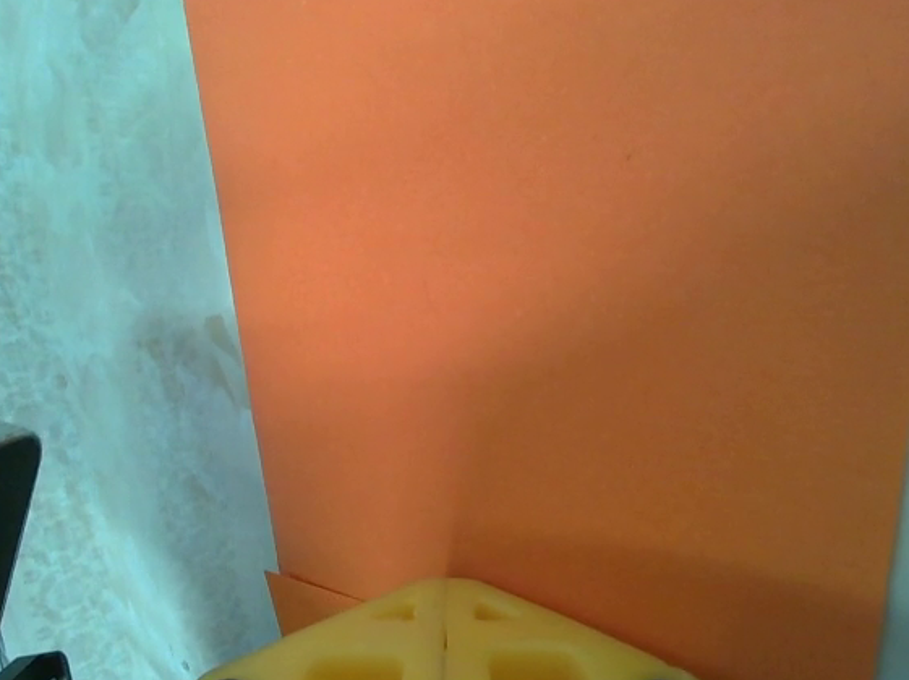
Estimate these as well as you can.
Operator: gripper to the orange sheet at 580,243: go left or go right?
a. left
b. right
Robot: b.
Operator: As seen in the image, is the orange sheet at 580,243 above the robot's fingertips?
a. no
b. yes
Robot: b.
